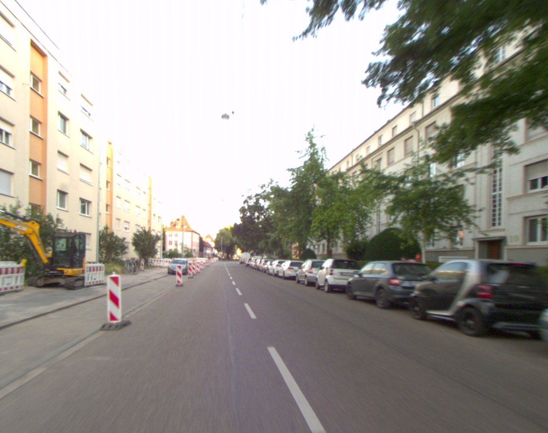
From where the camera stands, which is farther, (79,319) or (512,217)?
(512,217)

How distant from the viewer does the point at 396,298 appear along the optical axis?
10.7 metres

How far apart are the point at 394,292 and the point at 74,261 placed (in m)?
12.9

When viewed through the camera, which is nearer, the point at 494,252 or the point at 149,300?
the point at 149,300

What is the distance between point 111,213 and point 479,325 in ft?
135

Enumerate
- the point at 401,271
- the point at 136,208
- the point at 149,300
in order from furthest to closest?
1. the point at 136,208
2. the point at 149,300
3. the point at 401,271

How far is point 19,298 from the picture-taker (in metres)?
11.6

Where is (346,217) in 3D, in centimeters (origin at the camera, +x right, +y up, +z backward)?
(553, -22, -3084)

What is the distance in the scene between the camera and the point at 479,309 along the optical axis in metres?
7.44

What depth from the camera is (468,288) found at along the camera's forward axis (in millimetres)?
7828

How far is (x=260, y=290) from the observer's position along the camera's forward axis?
17.6 meters

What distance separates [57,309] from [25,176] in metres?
14.1

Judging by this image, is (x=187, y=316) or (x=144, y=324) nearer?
(x=144, y=324)

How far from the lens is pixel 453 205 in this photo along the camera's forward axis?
18.2 m

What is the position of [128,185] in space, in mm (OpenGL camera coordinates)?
(-19939, 4257, -46907)

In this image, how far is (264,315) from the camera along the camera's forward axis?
998 centimetres

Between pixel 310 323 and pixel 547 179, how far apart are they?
21042 mm

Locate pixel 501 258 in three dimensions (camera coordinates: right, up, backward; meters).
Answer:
(14.55, -2.93, -26.34)

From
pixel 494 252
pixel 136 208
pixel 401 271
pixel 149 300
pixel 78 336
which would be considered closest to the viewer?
pixel 78 336

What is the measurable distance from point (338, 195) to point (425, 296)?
2179 cm

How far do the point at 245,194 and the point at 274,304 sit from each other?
47046mm

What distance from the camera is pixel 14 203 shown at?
18.6 meters

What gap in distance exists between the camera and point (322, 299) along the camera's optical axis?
1421cm
